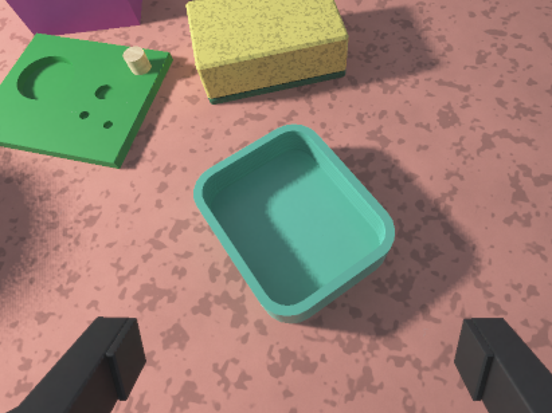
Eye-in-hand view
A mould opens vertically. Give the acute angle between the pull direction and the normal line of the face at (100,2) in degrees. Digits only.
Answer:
90
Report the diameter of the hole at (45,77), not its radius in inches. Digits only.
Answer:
1.8
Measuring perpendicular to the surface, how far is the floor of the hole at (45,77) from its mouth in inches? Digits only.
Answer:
0.3
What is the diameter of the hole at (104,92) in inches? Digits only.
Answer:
0.6
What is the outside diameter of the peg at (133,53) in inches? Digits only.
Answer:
0.6
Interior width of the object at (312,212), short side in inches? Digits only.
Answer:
3.1
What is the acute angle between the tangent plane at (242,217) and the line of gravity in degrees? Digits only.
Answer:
90
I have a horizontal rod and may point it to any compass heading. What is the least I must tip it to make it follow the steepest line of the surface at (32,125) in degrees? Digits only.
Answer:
0
